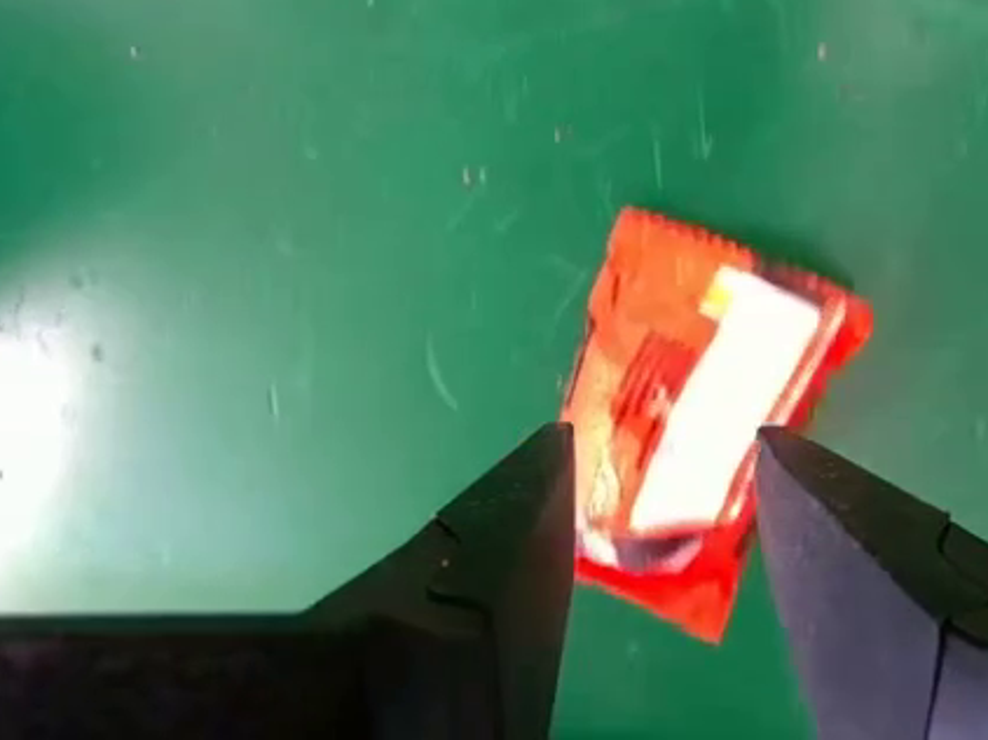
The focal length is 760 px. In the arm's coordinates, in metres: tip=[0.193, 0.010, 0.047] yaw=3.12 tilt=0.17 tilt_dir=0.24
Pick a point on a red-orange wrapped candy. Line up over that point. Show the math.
Red-orange wrapped candy: at (715, 366)
Going straight down, the gripper lands at: (685, 349)
Offset right in the picture ~ 0.006 m
Offset up in the picture ~ -0.003 m
Picture right, in the arm's axes = (cos(yaw), sin(yaw)) = (cos(3.12), sin(3.12)) = (-1.000, 0.022)
Picture up, in the arm's axes = (-sin(yaw), cos(yaw)) = (-0.022, -1.000)
Move = offset right * picture right + offset up * picture up = 0.006 * (-1.000, 0.022) + (-0.003) * (-0.022, -1.000) = (-0.006, 0.003) m
Goal = tip + move = (0.193, 0.010) + (-0.006, 0.003) = (0.187, 0.013) m
Length of the move = sqrt((-0.006)**2 + 0.003**2) = 0.007 m
Lined up already (within 0.02 m)? 0.007 < 0.02, so yes
